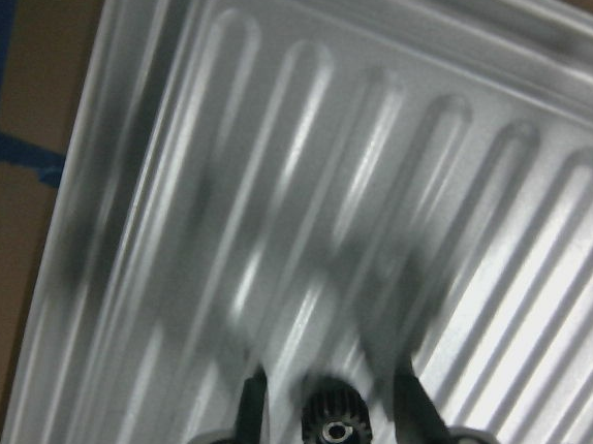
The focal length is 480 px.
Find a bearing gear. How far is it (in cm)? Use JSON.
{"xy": [337, 434], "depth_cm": 14.8}
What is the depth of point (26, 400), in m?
0.156
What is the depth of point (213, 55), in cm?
12.7
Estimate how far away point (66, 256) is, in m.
0.143
